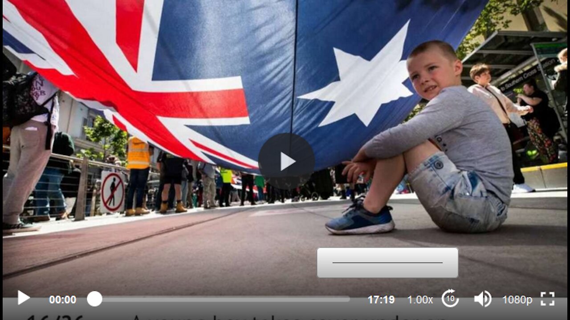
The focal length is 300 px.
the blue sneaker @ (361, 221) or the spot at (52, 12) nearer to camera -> The blue sneaker @ (361, 221)
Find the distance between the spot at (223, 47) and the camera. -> 1291 mm
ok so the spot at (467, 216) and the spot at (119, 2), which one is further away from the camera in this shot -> The spot at (119, 2)
